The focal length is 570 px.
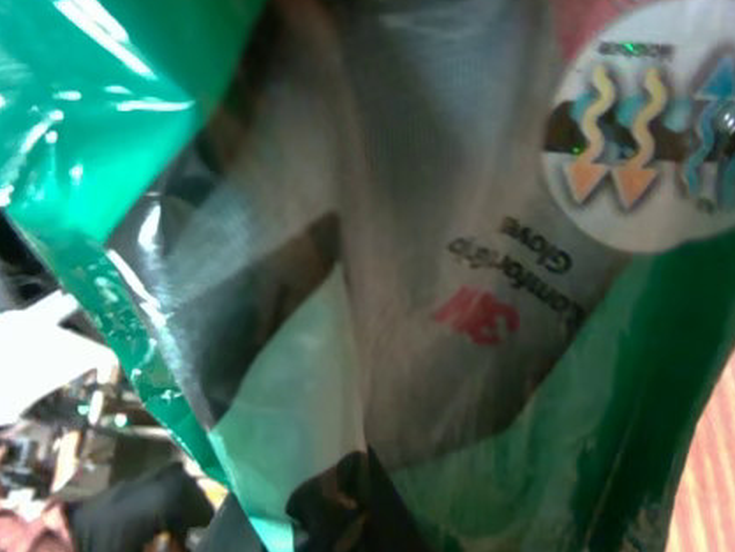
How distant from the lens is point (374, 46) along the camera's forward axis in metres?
0.07

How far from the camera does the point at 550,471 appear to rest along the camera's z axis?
95 mm

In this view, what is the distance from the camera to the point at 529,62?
7.9cm

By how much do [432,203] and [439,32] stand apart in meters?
0.02

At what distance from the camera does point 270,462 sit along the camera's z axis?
69 mm

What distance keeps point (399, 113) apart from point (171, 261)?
36mm

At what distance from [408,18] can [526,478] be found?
7.1 centimetres

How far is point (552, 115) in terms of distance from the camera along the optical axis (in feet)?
0.27

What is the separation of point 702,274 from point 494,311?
3.4 cm

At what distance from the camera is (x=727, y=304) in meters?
0.10

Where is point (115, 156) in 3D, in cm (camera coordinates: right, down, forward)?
(-3.2, -1.5, 6.9)

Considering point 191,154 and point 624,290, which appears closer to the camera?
point 191,154

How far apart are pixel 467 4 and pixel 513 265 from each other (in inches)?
1.45

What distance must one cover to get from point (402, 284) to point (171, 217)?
0.03 m

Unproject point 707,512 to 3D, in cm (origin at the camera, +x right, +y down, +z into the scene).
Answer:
(9.0, 6.3, 16.1)

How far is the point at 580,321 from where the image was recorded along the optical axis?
91 mm

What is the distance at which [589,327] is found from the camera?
0.301 feet

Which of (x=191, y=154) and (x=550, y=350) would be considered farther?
(x=550, y=350)

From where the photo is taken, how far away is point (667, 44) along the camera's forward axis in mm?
80

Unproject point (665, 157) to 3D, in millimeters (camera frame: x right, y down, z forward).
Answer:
(43, -17, 85)
